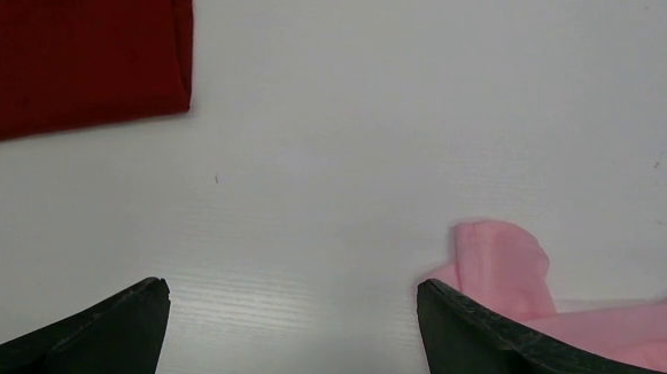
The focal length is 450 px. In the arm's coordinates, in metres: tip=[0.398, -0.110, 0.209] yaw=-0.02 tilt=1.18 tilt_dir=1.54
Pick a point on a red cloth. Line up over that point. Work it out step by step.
Red cloth: at (59, 41)
Where the gripper would land: (296, 332)
Gap right in the picture ≈ -0.196 m
Gap up in the picture ≈ 0.230 m
Picture right, in the arm's axes = (cos(yaw), sin(yaw)) = (cos(-0.02), sin(-0.02)) = (1.000, -0.020)
Picture up, in the arm's axes = (-sin(yaw), cos(yaw)) = (0.020, 1.000)
Move = gap right × picture right + gap up × picture up = -0.196 × (1.000, -0.020) + 0.230 × (0.020, 1.000) = (-0.191, 0.234) m
Target = tip + move = (0.398, -0.110) + (-0.191, 0.234) = (0.207, 0.124) m
Length of the move = √((-0.191)² + 0.234²) = 0.302 m
Lined up to begin with (within 0.02 m)? 0.302 ≥ 0.02, so no
